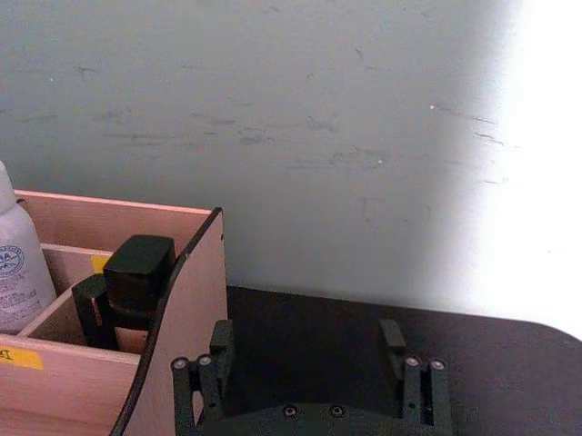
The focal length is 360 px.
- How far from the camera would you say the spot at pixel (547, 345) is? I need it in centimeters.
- 34.0 centimeters.
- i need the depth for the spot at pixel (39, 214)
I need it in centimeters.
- 29.0 centimeters.
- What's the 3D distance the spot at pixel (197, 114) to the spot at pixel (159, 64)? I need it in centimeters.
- 5.3 centimeters.
